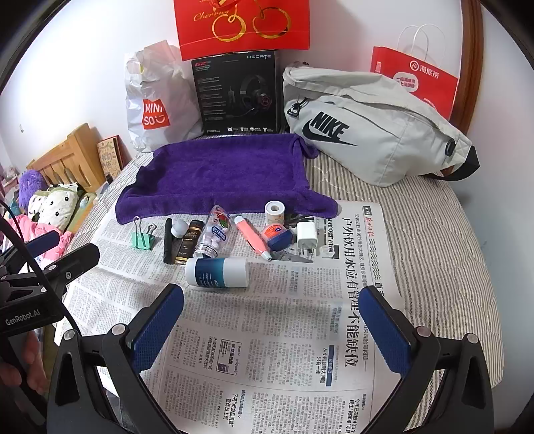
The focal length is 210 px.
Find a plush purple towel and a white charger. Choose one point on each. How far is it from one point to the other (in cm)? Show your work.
Plush purple towel: at (238, 174), depth ≈ 39.1 cm
White charger: at (306, 232), depth ≈ 26.9 cm
Difference in the image plane ≈ 15.9 cm
Depth difference = 39.1 - 26.9 = 12.2 cm
Straight-line distance = √(difference in the image plane² + depth difference²) = √(15.9² + 12.2²) = 20.0 cm
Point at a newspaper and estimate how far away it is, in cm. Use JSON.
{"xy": [279, 355], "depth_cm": 18.9}
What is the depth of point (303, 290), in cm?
23.4
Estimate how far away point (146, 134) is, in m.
0.45
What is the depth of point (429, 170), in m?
0.30
